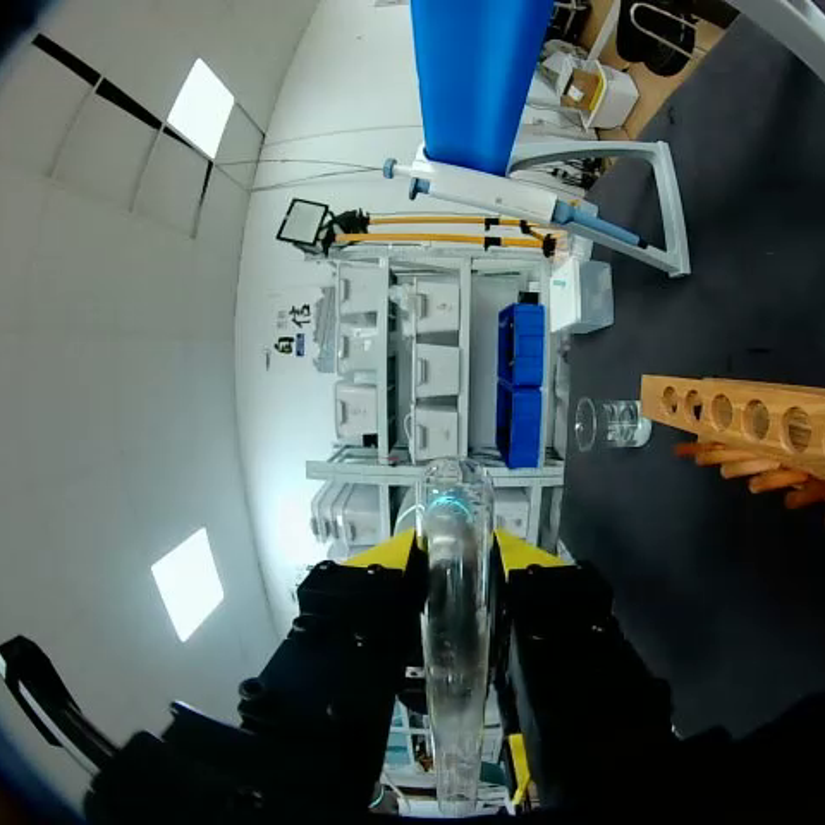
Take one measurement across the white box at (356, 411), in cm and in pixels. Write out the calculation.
Actual span ≈ 28.2 cm
Opposite edges: (356, 384), (356, 437)
Apparent span = 437 - 384 = 53 px
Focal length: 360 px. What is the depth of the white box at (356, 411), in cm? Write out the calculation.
Distance = focal length × actual span / apparent span = 360 × 28.2 / 53 = 191.5 cm
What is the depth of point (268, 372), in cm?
238.3
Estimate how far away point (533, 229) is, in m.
1.894
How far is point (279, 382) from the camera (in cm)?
239.2
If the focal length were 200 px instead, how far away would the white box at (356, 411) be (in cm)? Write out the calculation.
Distance = focal length × actual span / apparent span = 200 × 28.2 / 53 = 106.4 cm
